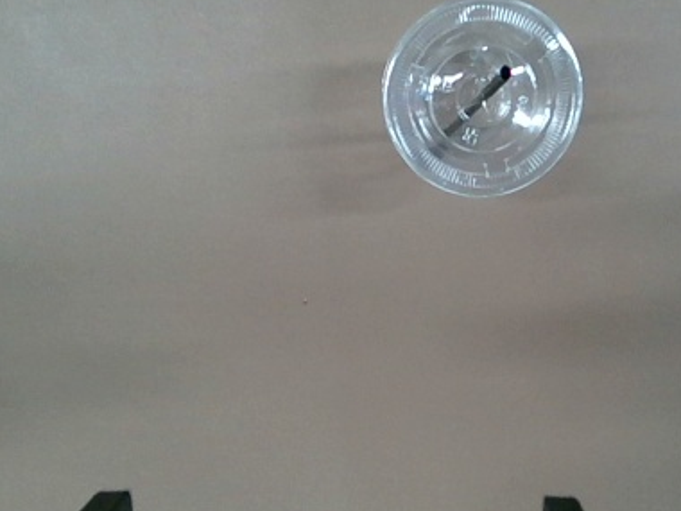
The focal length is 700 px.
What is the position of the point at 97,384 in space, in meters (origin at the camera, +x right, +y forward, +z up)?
(-0.188, 0.554, -0.101)

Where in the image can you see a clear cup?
[481, 97]

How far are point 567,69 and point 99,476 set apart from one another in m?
0.472

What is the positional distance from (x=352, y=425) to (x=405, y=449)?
4.6 cm

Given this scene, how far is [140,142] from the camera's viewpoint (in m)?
0.507

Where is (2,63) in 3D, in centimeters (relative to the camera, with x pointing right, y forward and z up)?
(-23.7, 50.4, 13.5)

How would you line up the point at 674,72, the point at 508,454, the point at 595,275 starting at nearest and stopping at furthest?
the point at 674,72, the point at 595,275, the point at 508,454

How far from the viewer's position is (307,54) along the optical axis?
0.481 m

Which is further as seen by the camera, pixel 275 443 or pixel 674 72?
pixel 275 443

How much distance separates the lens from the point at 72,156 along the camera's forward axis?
1.687 ft

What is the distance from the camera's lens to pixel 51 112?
1.668ft

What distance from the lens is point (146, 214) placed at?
1.701 ft

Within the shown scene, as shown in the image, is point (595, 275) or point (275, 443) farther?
point (275, 443)

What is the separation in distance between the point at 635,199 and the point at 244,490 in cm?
37.6

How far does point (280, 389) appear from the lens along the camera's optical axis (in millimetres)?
540

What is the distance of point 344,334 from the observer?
20.66 inches

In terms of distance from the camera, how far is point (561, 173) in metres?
0.482

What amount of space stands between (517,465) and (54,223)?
0.397 meters
